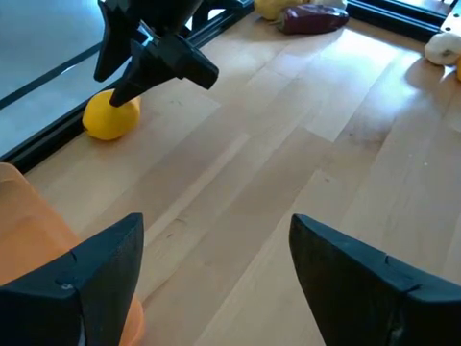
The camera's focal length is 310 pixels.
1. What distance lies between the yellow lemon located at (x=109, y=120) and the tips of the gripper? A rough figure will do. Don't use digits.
twenty-seven centimetres
